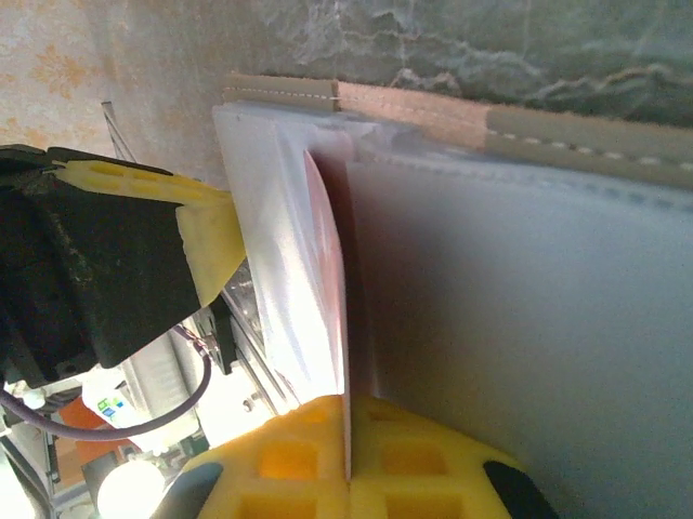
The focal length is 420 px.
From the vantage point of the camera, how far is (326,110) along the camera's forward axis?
3.76 inches

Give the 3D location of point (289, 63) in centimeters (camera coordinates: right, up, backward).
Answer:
(-1.5, 4.7, -10.3)

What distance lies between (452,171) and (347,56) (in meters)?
0.038

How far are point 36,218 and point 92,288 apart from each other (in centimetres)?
2.3

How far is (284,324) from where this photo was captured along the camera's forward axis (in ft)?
0.447

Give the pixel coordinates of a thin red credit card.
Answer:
(335, 260)

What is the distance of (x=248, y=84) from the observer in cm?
12.8

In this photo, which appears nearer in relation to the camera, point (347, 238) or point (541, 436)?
point (541, 436)

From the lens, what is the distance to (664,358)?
0.049m

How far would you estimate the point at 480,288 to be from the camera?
0.064m

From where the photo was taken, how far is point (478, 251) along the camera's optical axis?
0.063 metres

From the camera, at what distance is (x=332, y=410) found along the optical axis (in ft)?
0.267

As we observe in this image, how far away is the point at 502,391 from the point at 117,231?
4.12 inches

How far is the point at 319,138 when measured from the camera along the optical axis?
0.281ft

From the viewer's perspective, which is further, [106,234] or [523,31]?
[106,234]

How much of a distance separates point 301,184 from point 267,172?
1.5cm

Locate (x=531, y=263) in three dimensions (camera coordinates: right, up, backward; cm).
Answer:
(2.4, -0.1, -5.7)

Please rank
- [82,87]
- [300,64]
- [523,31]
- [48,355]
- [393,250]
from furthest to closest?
[82,87] → [48,355] → [300,64] → [393,250] → [523,31]
